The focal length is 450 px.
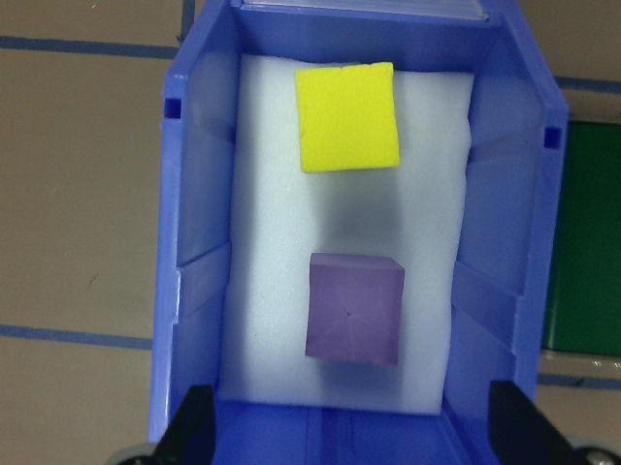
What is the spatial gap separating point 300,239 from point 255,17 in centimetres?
15.4

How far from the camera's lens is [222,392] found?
340 millimetres

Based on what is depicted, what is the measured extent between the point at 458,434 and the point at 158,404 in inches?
7.85

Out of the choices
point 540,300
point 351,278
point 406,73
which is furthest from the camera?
point 406,73

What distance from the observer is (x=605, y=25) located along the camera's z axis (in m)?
0.35

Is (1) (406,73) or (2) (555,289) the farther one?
(1) (406,73)

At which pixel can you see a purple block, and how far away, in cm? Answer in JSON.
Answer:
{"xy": [354, 308], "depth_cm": 27.5}

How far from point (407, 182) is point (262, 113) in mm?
117

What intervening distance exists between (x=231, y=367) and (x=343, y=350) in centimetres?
10.6

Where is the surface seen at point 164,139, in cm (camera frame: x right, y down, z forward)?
(-7.6, -4.7, 22.7)

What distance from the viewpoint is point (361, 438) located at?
1.025 feet

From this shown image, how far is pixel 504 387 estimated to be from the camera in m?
0.13

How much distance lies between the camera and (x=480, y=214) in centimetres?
29.6

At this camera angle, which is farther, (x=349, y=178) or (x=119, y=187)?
(x=119, y=187)

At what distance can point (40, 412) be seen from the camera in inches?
15.19

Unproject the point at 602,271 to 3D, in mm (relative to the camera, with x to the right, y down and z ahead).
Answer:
(187, 25, 291)

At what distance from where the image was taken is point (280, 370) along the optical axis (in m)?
0.34

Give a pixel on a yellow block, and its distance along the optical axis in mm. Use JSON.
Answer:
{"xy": [348, 116], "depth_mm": 266}

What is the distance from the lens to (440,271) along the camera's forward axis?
332 mm
